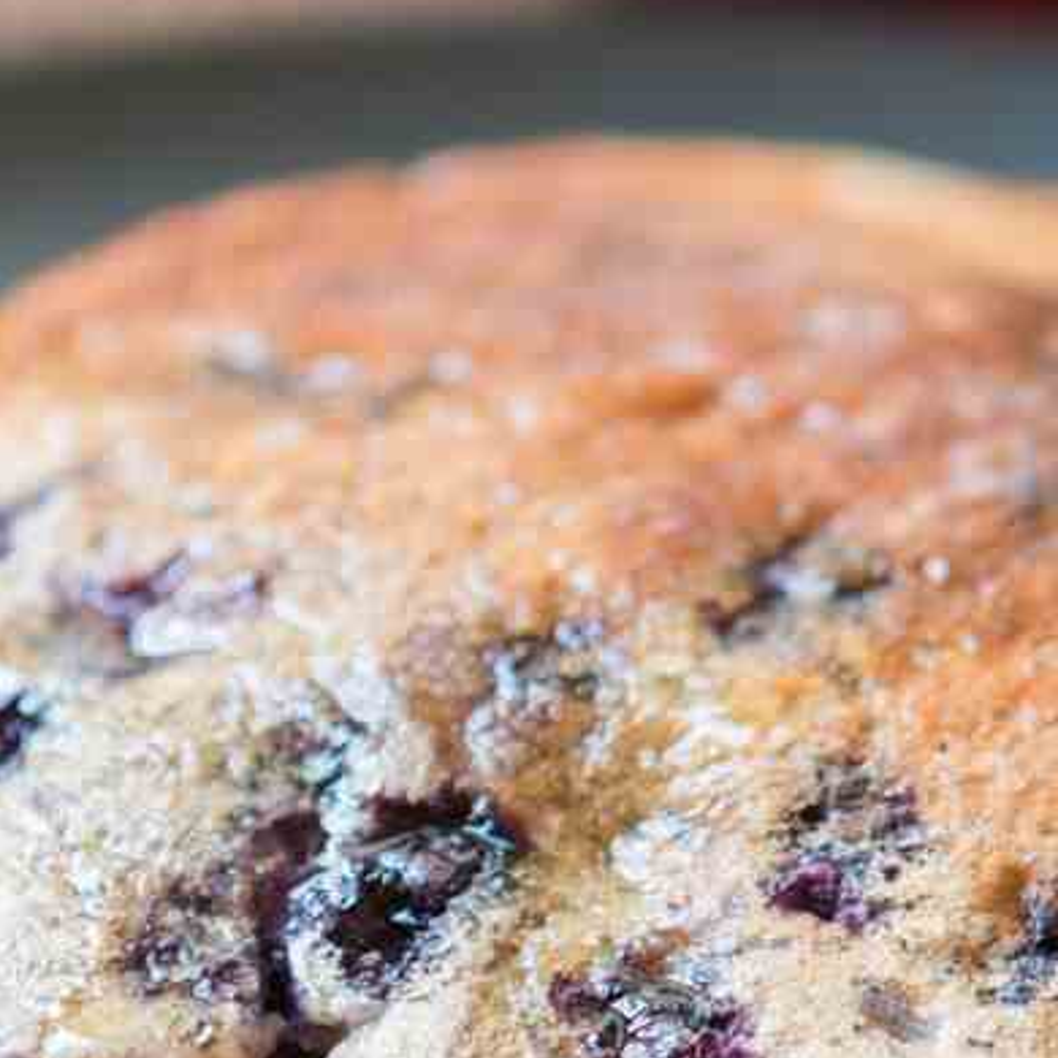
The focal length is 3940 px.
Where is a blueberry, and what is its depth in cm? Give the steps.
Pixel: (402, 883)
Endpoints: (326, 942), (495, 809)
Apparent size = √((495 − 326)² + (942 − 809)²) = 215 px
Real size ≈ 1.2 cm
Depth = focal length × real size / apparent size = 3940 × 1.2 / 215 = 22.0 cm
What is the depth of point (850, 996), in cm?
21.7
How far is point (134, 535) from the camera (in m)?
0.252
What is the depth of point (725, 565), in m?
0.242
